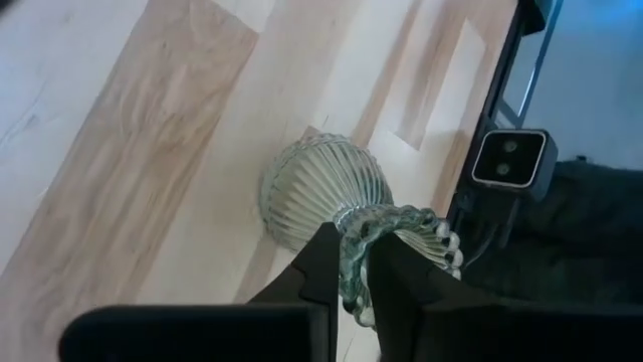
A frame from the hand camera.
the point at (402,162) camera range	21.0cm
depth margin the point at (476,71) over the point at (155,80)	11.6cm
d(the point at (155,80), the point at (160,277))	8.3cm
the point at (160,277) distance from lens	14.0cm
depth reading for the point at (171,33)	13.5cm
